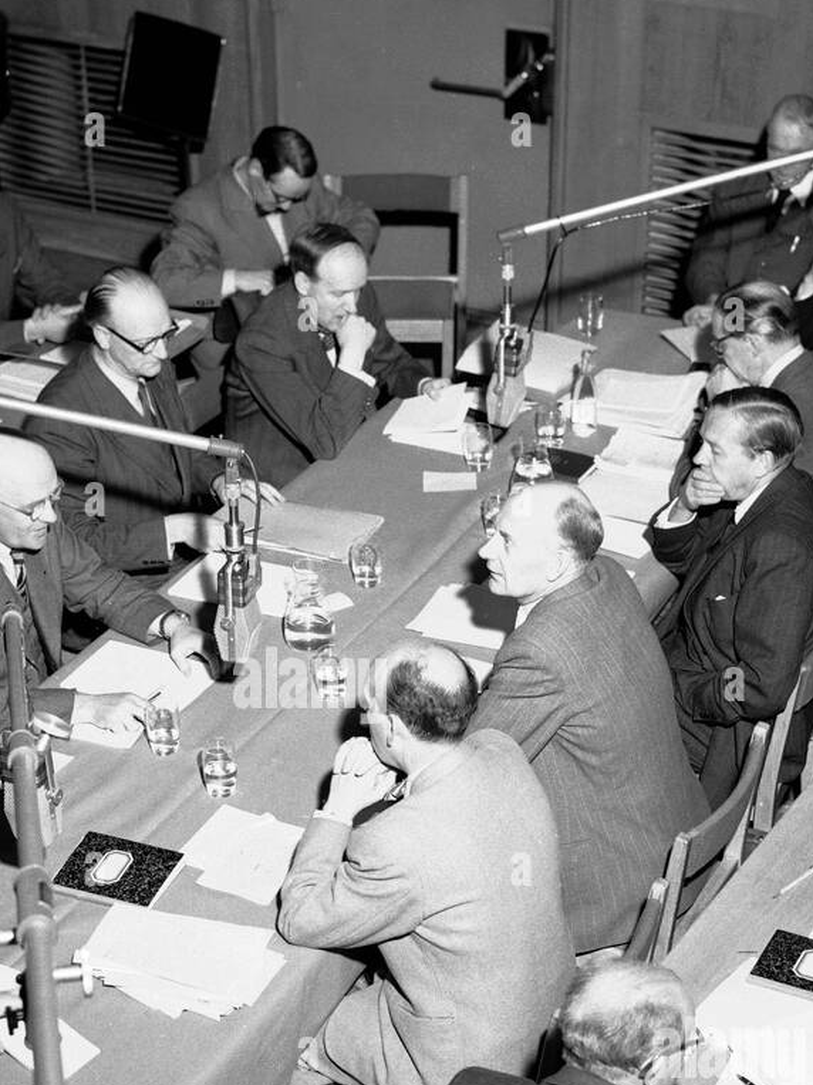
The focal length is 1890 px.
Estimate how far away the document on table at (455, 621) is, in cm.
532.8
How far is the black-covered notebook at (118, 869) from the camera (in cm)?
435.2
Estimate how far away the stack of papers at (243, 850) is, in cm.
440.6
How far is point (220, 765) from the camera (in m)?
4.594
